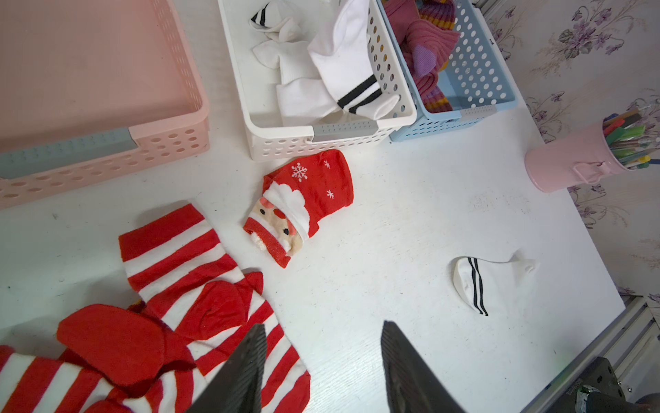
| the Santa-face sock at pixel (308, 188) left/right of gripper | left |
| sideways move to the white sock at pixel (493, 286) (millimeters; count left as positive) | -265 |
| lateral correction for the white basket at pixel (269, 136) (millimeters; positive means left) | +54 |
| distance camera to the white basket (millimeters) | 220 |
| the Santa-face sock at pixel (308, 188) ahead of fingertips along the tool axis (millimeters) | 209 |
| the white sock at pixel (493, 286) forward distance from tips along the gripper's pointing direction (millimeters) | 207 |
